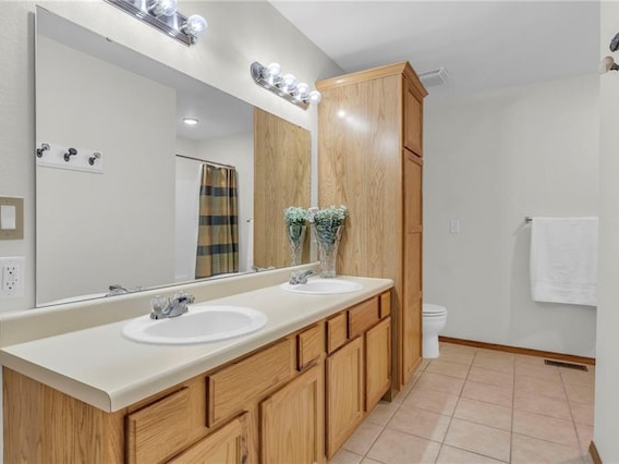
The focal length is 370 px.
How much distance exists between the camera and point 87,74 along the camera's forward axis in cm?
125

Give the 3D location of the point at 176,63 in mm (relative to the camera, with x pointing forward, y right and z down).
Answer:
(1544, -560, -707)

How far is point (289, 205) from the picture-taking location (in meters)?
2.31

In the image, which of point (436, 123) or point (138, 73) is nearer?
point (138, 73)

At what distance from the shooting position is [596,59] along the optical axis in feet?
8.94

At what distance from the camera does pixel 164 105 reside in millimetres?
1533

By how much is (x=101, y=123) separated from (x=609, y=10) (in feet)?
6.85

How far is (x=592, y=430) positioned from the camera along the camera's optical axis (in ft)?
6.58

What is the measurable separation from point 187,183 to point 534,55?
2609mm

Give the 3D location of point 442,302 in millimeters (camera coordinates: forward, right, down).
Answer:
(3529, 1278, 672)

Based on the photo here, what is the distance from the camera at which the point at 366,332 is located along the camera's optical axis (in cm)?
193

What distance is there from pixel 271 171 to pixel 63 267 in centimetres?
125

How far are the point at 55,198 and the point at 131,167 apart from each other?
305mm

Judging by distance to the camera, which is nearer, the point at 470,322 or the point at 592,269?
the point at 592,269

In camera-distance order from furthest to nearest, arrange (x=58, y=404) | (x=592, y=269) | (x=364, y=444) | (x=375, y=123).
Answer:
(x=592, y=269) → (x=375, y=123) → (x=364, y=444) → (x=58, y=404)

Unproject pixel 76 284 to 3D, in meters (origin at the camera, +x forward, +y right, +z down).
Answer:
(1.22, -0.77, 0.17)

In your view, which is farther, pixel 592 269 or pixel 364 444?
pixel 592 269

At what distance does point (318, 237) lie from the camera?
2358mm

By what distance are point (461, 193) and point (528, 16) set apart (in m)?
1.55

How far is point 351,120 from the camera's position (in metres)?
2.41

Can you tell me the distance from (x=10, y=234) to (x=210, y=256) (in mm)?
795

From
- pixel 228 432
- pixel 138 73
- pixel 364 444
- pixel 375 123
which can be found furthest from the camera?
pixel 375 123

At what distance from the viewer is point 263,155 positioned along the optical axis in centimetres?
211
